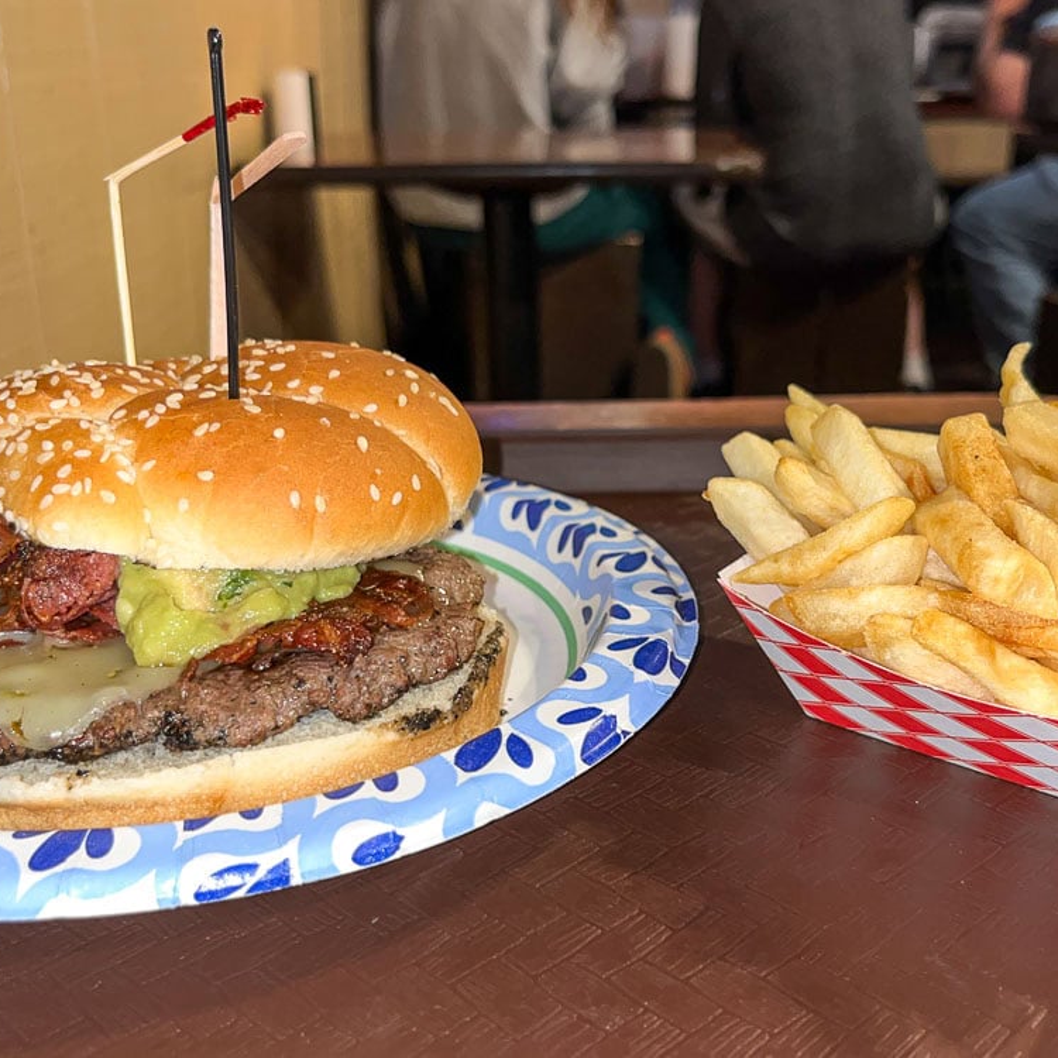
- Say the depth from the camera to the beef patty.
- 357 mm
